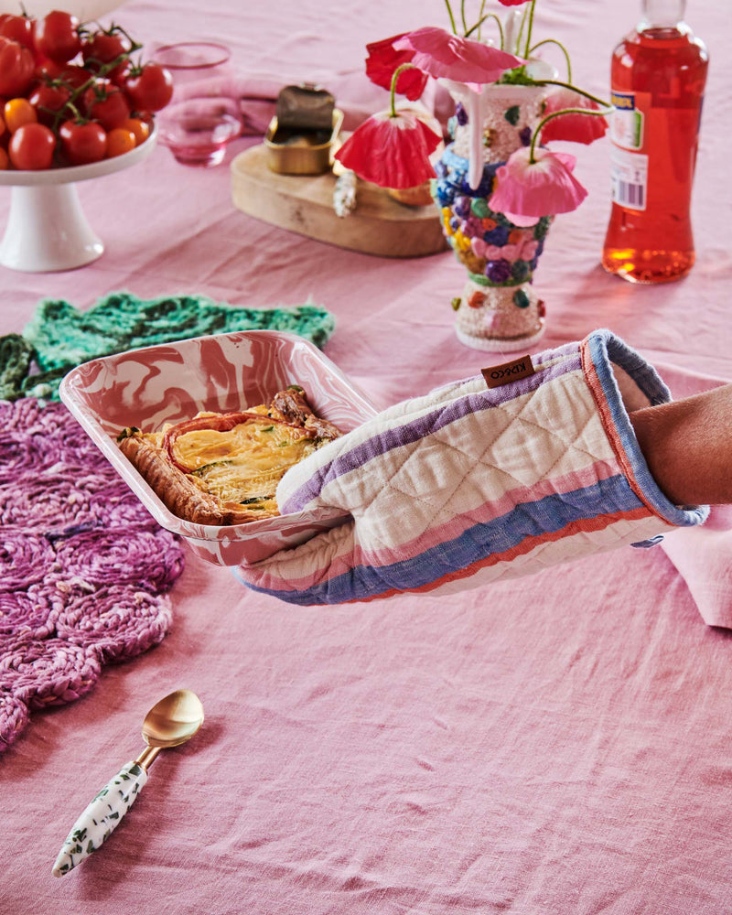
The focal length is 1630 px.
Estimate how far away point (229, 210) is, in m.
1.712
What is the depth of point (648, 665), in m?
1.044
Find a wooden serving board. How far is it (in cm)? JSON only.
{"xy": [321, 218], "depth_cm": 161.7}
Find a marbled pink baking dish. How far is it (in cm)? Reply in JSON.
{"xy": [219, 391], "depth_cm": 113.9}
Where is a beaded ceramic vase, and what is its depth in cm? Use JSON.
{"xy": [486, 230], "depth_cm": 134.0}
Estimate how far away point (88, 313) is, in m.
1.472
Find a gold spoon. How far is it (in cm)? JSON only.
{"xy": [131, 777], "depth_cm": 95.4}
